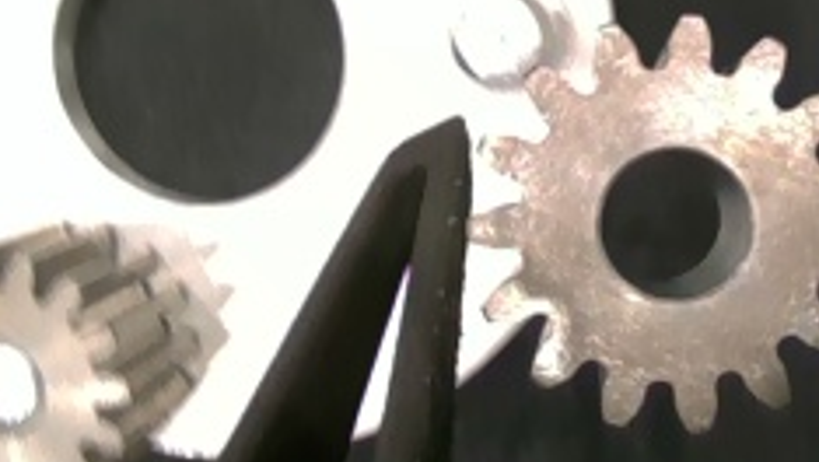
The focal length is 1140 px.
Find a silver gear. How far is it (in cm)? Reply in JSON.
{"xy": [708, 334], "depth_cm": 11.1}
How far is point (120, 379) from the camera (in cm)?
17.4
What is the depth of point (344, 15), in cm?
18.5
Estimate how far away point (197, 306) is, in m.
0.196
